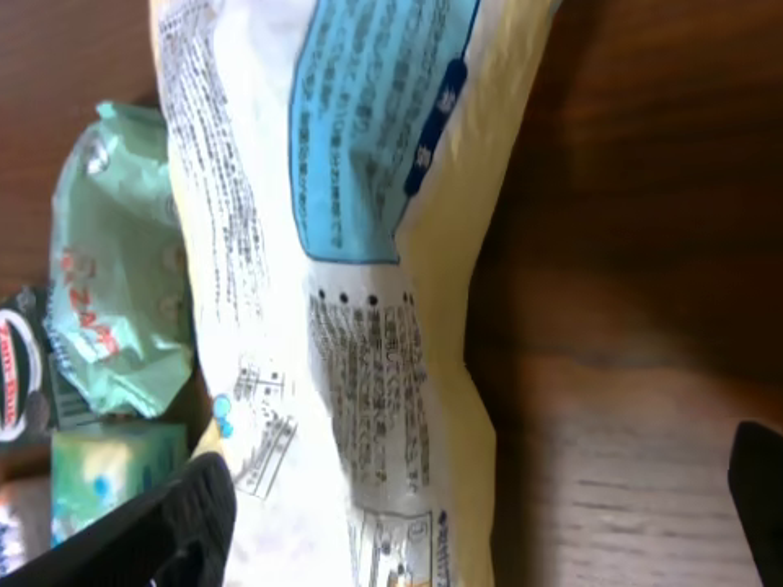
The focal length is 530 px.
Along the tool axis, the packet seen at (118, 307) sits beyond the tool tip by 0.080 metres.
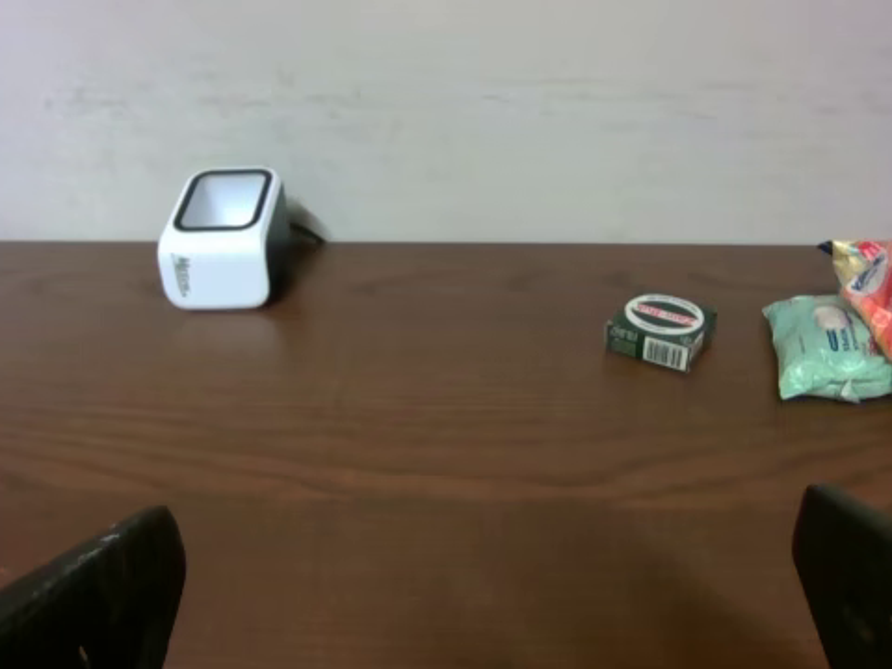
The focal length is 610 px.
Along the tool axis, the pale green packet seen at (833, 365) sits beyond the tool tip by 0.264 metres.
